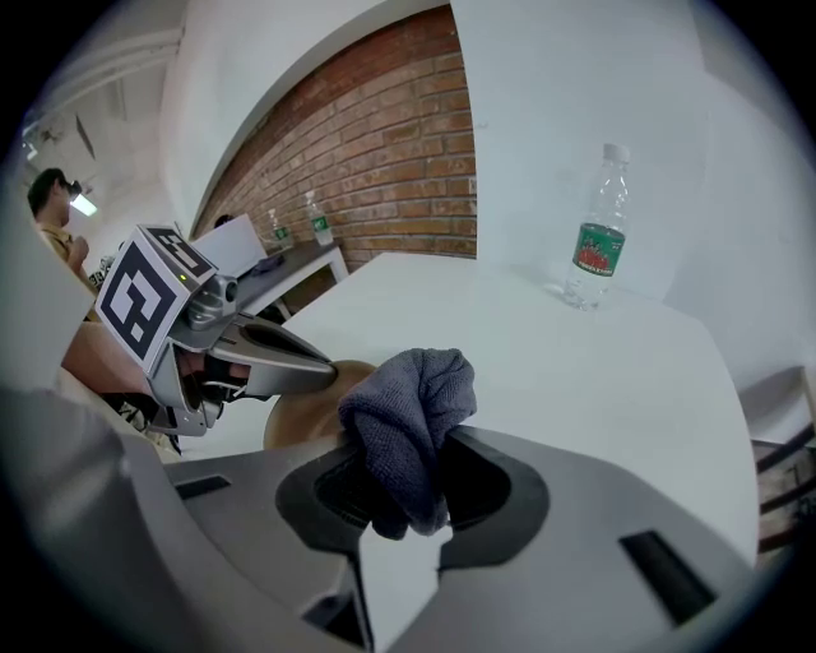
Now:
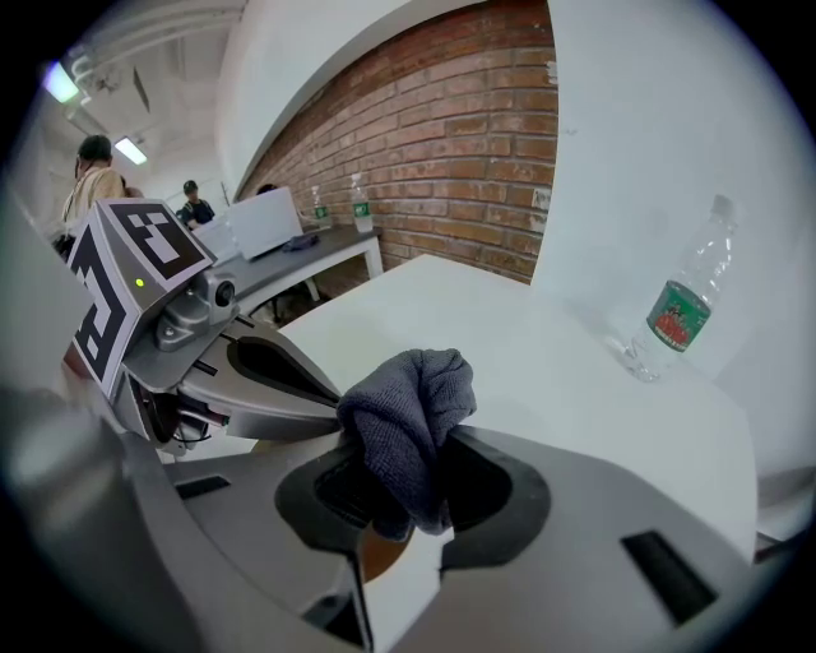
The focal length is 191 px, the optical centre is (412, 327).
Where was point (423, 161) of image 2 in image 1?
[369, 170]
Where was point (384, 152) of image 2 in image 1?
[332, 167]
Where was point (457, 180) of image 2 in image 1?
[401, 183]
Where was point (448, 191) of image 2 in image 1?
[395, 194]
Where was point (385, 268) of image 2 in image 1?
[350, 271]
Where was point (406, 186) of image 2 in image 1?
[357, 196]
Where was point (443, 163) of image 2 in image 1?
[386, 170]
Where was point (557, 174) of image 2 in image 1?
[477, 162]
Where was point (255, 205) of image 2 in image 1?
[220, 235]
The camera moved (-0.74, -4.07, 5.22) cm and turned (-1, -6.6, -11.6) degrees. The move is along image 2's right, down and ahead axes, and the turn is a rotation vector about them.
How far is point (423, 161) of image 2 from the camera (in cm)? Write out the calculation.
Same point in image 1: (369, 170)
Lens distortion: too large to triangulate
Depth by eye ≈ 46.7 cm
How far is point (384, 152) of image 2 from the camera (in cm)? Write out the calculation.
Same point in image 1: (332, 167)
Lens distortion: too large to triangulate
Depth by eye ≈ 52.0 cm
